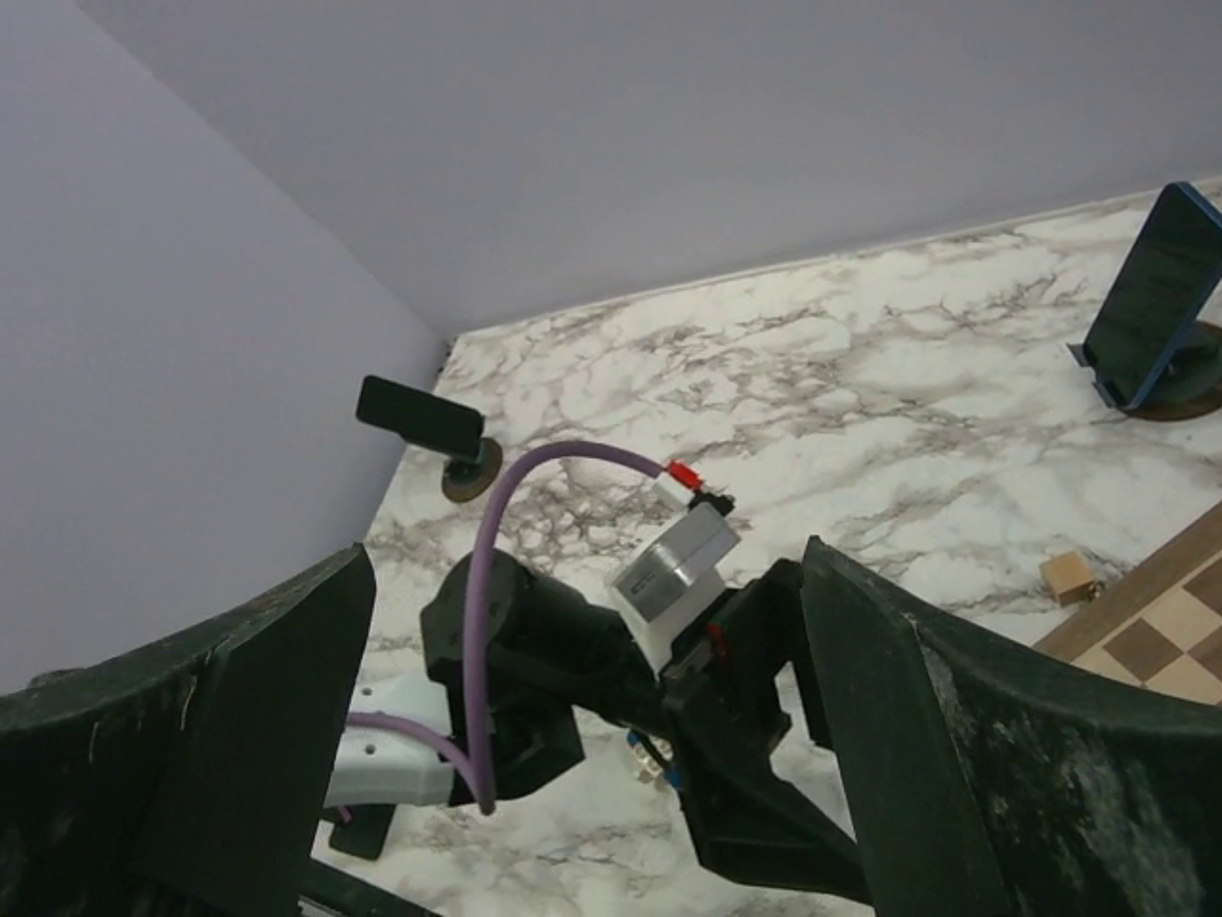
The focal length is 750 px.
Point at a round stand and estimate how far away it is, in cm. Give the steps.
Pixel: (464, 478)
Edge pixels: (444, 490), (503, 453)
Size in pixels = √((503 - 444)² + (490 - 453)²) = 70 px
Physical size ≈ 9.1 cm
Distance = focal length · physical size / size in pixels = 750 · 9.1 / 70 = 97.5 cm
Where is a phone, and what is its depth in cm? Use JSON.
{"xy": [1169, 276], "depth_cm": 47.3}
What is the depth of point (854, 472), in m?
0.659
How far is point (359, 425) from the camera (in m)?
1.049
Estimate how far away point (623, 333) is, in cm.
93.5
